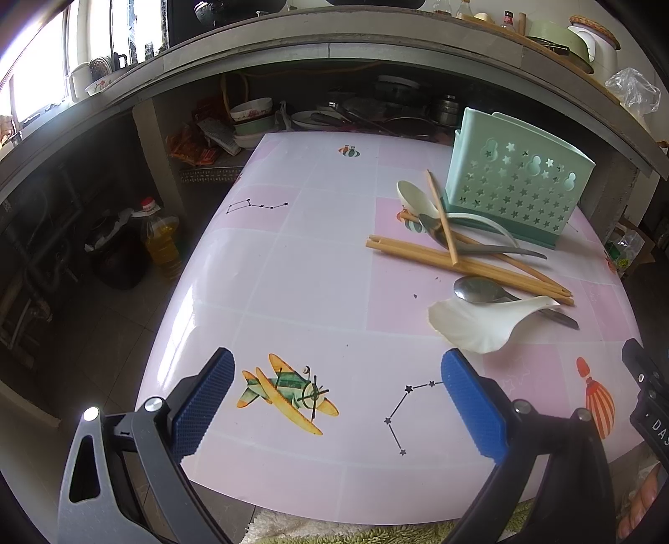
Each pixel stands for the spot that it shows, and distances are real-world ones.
line length the spot at (183, 296) to the spot at (292, 318)	12 centimetres
closest between the spot at (283, 394) and the spot at (292, 318)	The spot at (283, 394)
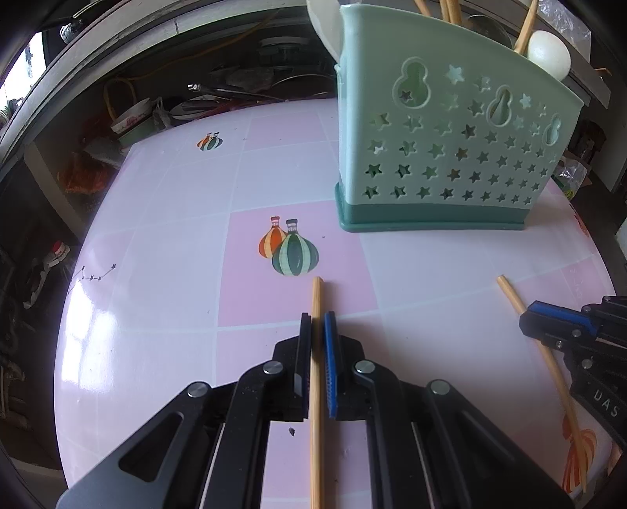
line length the spot at (425, 114) to the spot at (169, 320)	19 centimetres
closest between the spot at (169, 320) and the spot at (250, 404)	The spot at (250, 404)
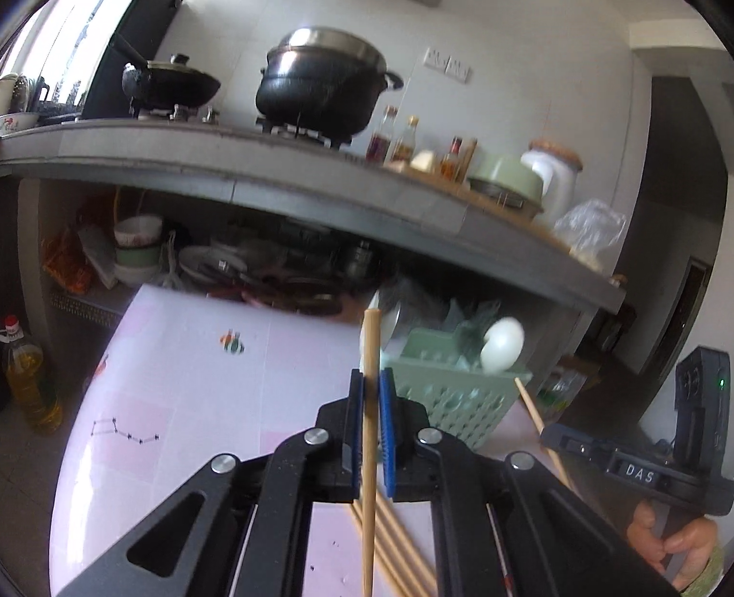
line length the spot at (165, 97) to the spot at (594, 327)	500 centimetres
closest between the spot at (247, 355) and the spot at (223, 299)	The spot at (247, 355)
